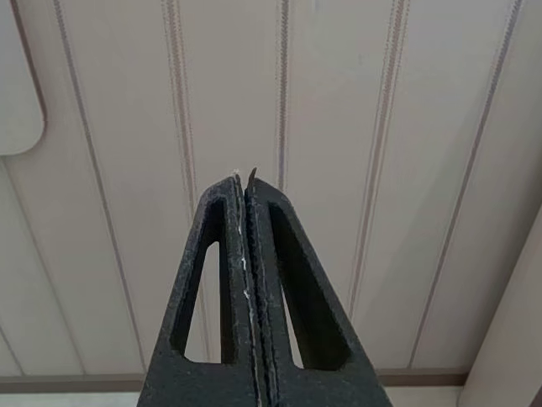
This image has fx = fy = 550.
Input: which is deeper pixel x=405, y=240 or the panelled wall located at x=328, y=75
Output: I think pixel x=405, y=240.
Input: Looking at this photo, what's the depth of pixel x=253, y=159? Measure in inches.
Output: I'd estimate 30 in.
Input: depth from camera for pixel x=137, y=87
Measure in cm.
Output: Around 67 cm.
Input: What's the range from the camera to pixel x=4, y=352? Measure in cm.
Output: 97 cm from the camera.
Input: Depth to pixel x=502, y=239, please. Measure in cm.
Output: I'd say 89 cm.
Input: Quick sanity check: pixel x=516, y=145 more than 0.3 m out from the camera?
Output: Yep.
